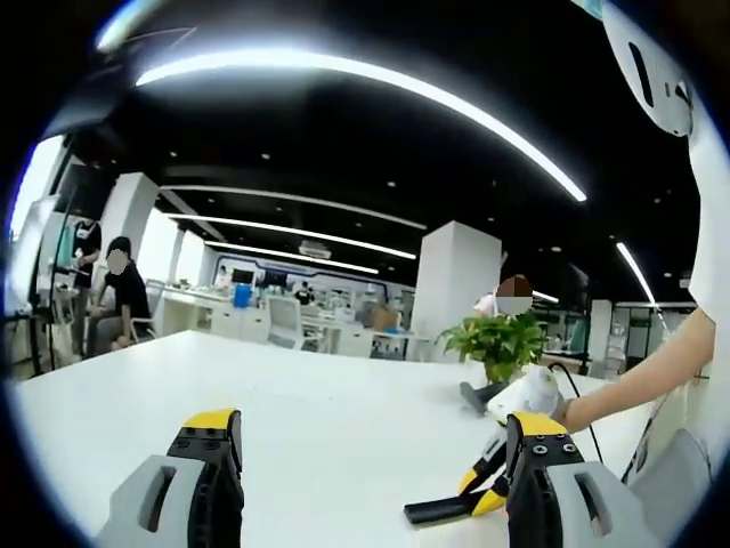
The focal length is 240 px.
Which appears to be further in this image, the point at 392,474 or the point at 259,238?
the point at 259,238

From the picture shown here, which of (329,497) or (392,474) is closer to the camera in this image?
(329,497)

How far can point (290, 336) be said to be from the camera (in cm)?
214.0

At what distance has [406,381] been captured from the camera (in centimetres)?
85.6

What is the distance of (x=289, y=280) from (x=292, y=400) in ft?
15.750

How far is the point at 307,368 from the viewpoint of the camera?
2.764 ft

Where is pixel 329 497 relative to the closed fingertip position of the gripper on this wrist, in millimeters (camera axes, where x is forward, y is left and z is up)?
(98, 59, -209)

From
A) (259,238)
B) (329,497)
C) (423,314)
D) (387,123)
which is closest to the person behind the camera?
(329,497)

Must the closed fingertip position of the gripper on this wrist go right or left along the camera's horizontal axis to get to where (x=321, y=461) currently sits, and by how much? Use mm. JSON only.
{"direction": "left", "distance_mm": 85}

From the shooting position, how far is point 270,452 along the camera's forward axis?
0.291 meters

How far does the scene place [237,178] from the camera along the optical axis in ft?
8.951

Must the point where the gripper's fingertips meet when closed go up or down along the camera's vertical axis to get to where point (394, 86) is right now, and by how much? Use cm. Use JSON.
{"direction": "up", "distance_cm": 152.1}

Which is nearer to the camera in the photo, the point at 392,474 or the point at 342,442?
the point at 392,474

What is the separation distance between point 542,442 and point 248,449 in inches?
15.33

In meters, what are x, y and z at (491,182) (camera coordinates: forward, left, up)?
(2.279, -1.268, 1.247)

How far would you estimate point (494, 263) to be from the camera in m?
3.405

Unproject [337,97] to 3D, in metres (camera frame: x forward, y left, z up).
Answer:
(1.477, 0.332, 1.607)

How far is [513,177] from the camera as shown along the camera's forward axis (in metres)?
2.067

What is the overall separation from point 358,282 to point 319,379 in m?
4.473

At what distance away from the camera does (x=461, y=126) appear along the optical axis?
1.616 meters

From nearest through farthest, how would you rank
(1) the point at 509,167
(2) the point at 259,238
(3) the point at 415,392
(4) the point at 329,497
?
(4) the point at 329,497, (3) the point at 415,392, (1) the point at 509,167, (2) the point at 259,238

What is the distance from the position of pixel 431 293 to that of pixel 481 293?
0.760m

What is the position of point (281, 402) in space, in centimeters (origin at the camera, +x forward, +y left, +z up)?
(49.5, 22.6, -25.5)

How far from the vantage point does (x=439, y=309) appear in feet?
10.799

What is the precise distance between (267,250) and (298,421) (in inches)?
205.89

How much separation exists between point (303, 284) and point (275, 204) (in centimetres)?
188.9

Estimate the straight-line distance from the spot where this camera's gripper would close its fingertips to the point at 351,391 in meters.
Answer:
0.606
